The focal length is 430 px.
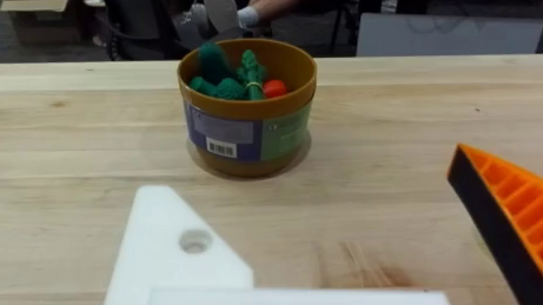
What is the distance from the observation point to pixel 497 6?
58.97 inches

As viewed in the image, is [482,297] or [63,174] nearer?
[482,297]

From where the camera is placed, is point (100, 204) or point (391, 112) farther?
point (391, 112)

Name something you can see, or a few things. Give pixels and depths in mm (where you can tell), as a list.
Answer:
- bucket [247,134]: 396 mm
- bare white holder [177,258]

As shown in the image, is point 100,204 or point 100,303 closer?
point 100,303

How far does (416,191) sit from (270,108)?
171mm

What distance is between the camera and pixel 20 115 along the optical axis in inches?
20.85

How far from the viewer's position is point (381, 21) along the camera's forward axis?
1.556 meters

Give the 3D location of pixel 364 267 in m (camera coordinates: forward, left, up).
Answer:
(0.359, -0.076, -0.094)

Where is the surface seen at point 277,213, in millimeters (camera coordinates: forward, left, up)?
(405, -5, -57)

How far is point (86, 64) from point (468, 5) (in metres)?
1.348

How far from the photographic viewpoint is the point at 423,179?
44.6 centimetres

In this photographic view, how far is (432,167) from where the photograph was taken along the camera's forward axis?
1.514 ft

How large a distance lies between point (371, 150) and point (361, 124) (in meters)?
0.051

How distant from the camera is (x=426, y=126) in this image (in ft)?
1.709

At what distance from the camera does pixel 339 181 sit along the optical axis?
1.451 feet

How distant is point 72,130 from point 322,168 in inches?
11.89

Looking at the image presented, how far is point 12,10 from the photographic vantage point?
262.4 cm
